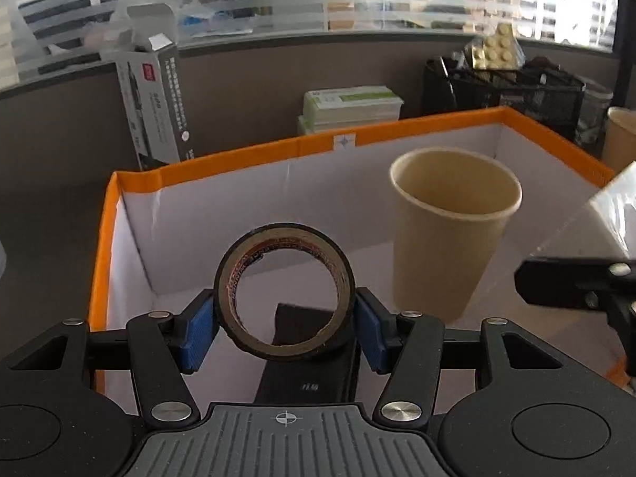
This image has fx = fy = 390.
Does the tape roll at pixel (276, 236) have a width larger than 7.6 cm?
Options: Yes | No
No
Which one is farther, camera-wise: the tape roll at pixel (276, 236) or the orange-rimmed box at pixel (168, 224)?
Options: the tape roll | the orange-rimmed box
the orange-rimmed box
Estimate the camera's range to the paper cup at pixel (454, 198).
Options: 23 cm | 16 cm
23 cm
